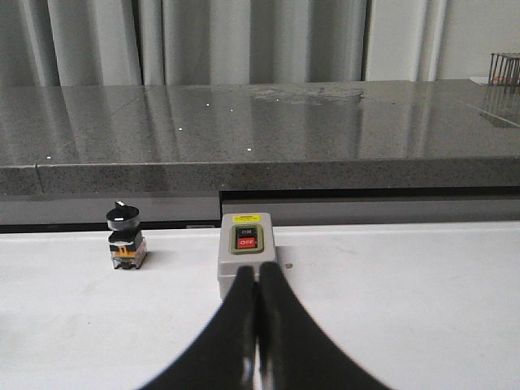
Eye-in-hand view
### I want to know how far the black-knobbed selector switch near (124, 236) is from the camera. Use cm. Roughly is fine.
Depth: 44 cm.

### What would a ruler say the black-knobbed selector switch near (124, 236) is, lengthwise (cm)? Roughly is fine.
That's around 8 cm.

